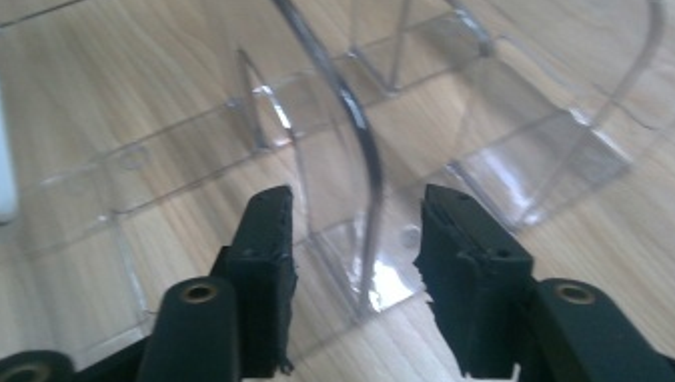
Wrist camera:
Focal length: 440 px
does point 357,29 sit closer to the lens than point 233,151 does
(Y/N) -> N
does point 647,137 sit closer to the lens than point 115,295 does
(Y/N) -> N
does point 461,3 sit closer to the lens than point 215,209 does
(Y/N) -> N
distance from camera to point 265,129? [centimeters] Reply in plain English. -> Point 265,129 is at a depth of 24cm.
